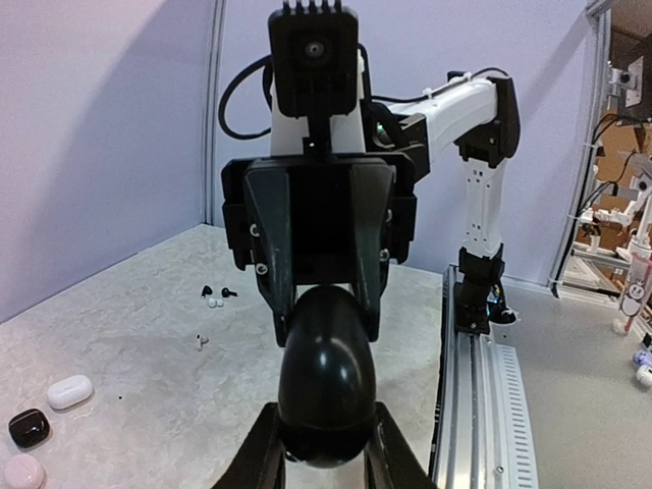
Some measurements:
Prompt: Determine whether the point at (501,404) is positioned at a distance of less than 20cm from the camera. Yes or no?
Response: no

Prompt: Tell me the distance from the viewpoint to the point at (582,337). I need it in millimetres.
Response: 567mm

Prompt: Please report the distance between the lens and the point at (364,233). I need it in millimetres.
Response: 130mm

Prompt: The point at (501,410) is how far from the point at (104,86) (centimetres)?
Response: 92.5cm

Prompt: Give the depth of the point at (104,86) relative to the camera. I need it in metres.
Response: 0.584m

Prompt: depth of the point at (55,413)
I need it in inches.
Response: 12.0in

